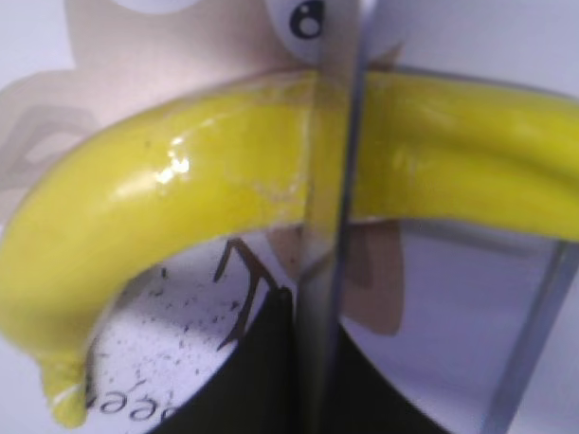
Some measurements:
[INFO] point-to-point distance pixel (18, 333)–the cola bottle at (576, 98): Not in view.
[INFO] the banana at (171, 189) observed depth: 0.106 metres.
